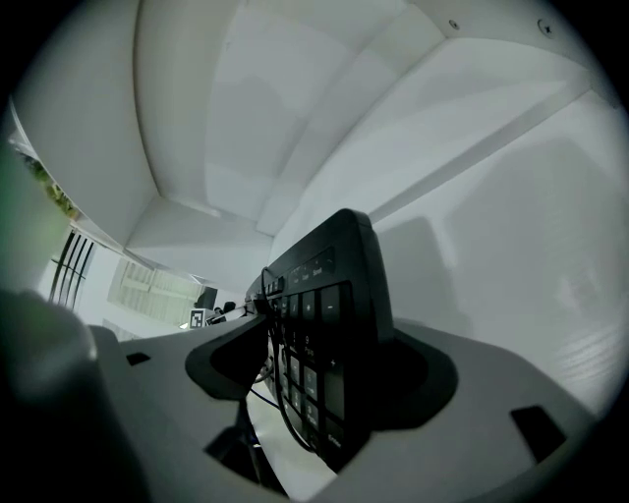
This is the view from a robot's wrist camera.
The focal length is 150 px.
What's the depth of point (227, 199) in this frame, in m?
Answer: Close to 0.417 m.
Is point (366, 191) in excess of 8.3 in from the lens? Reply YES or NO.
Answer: NO
